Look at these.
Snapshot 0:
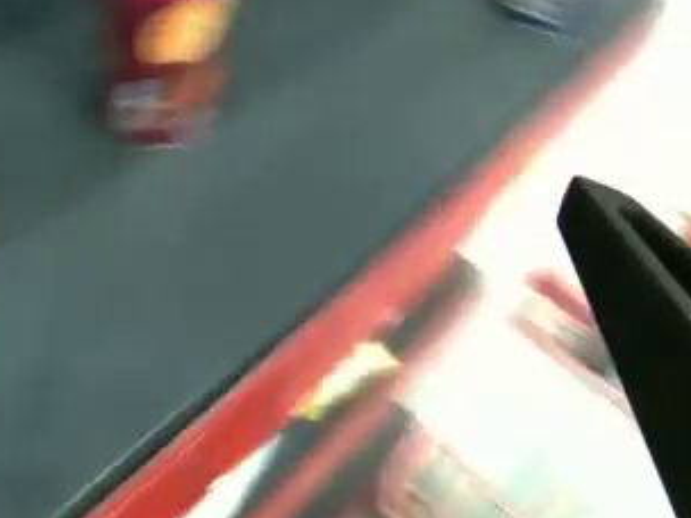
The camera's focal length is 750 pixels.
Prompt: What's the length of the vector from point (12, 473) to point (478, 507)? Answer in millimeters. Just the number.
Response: 1037

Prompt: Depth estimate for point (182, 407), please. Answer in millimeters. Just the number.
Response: 338

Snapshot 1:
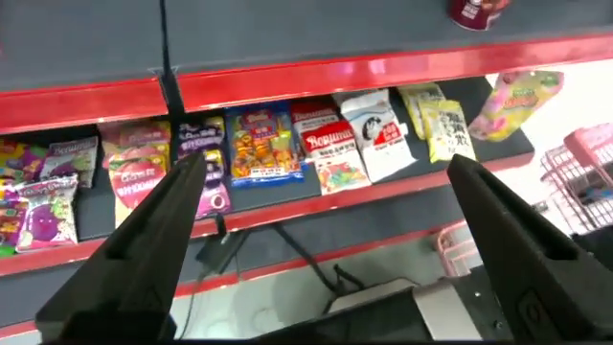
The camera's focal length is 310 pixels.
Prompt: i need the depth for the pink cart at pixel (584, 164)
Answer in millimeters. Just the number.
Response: 604

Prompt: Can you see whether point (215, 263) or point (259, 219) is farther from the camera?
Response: point (215, 263)

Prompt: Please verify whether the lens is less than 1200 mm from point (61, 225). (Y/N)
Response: Y

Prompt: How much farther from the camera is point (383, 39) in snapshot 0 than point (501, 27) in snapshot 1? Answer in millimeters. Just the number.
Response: 147

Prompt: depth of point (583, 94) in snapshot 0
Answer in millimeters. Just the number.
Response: 552

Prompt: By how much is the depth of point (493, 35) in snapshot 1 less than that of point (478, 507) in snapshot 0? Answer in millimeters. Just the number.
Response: 846

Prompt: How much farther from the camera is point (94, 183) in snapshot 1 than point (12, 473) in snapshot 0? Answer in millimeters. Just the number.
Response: 368

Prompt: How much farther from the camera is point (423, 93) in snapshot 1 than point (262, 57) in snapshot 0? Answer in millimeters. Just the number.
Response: 354

